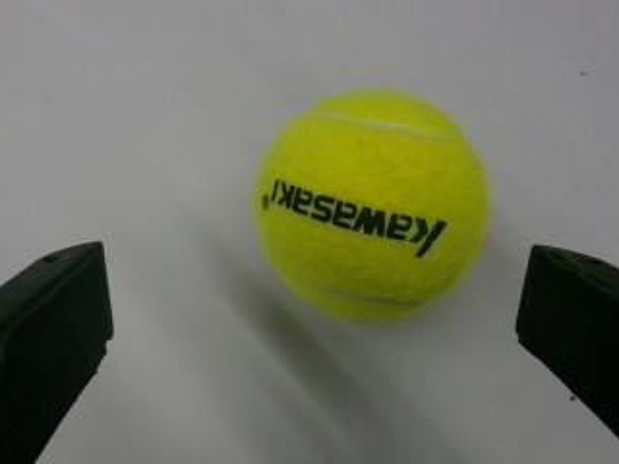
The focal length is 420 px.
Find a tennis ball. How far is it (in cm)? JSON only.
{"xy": [370, 203], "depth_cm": 9.6}
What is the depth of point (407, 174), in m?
0.095
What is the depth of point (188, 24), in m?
0.193
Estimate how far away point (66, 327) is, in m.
0.072
